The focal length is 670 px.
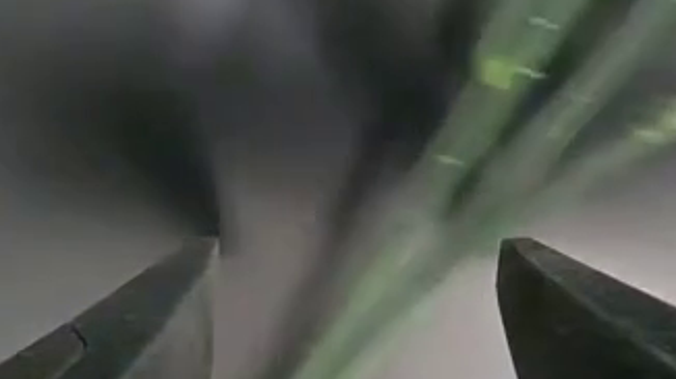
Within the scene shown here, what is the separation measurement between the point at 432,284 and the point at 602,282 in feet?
0.135

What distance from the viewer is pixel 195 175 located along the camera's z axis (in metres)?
0.116

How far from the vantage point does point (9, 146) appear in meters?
0.114

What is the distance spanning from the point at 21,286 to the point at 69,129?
3.4cm

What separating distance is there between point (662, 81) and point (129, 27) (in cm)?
8.7

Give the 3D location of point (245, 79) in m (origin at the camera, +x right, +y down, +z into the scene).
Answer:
(-0.015, -0.018, 0.110)

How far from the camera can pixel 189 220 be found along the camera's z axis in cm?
12.0

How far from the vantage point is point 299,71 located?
0.361 feet

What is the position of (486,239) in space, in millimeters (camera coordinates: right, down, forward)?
(26, 9, 121)

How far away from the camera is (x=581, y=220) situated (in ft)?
0.395

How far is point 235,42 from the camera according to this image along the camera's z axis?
10.8 cm

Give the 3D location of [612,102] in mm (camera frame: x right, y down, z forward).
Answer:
(45, -15, 112)

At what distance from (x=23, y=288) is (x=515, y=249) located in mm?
89

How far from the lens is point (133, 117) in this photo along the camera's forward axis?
0.112 metres

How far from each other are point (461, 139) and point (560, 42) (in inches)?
0.87

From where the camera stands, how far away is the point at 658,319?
0.251ft

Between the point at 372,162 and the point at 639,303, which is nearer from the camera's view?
the point at 639,303

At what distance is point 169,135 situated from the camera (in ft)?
0.373

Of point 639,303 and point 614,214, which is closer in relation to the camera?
point 639,303

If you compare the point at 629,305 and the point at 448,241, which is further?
the point at 448,241

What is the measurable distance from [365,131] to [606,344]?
52mm
